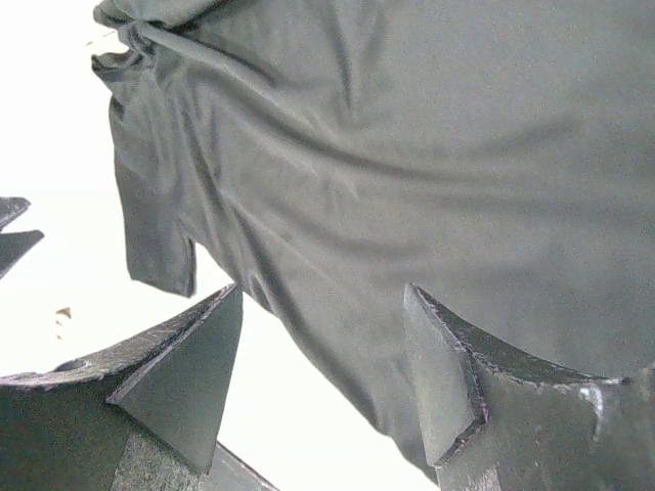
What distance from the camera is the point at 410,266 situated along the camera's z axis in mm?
300

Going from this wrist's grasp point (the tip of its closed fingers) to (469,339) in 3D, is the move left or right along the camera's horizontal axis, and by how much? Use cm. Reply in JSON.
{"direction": "right", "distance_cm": 3.6}

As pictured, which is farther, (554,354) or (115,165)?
(115,165)

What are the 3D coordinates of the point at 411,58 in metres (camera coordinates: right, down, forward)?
(0.052, -0.126, 0.272)

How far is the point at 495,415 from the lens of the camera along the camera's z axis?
0.208 feet

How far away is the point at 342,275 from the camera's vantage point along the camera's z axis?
13.27 inches

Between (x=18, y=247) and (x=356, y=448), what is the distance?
1.375 feet

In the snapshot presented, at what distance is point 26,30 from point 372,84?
1.828 ft

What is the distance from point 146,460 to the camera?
7.7cm

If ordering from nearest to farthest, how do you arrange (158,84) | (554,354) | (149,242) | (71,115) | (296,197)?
(554,354), (296,197), (158,84), (149,242), (71,115)

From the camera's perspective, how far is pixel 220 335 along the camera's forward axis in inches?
4.83

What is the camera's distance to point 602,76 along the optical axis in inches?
8.45

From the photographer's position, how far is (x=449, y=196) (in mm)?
274

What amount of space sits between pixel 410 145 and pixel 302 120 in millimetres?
100

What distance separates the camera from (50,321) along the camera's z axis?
0.701 metres

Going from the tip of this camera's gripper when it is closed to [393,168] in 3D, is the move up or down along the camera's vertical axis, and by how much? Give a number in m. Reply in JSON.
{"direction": "up", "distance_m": 0.074}

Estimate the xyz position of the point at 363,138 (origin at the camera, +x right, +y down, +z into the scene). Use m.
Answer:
(0.021, -0.079, 0.304)

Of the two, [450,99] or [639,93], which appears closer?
[639,93]

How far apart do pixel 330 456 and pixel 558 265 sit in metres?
0.275

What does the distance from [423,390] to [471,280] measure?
0.174 meters

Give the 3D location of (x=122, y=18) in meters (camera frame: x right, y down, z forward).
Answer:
(-0.206, -0.217, 0.384)

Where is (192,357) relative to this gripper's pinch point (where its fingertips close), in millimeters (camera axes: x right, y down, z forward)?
(-30, 10, -49)

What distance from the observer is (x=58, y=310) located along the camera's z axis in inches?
27.73

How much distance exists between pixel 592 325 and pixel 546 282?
35 millimetres

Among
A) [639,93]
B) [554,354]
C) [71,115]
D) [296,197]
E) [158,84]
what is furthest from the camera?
[71,115]

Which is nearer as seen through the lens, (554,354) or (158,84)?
(554,354)

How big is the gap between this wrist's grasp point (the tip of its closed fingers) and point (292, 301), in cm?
23.2
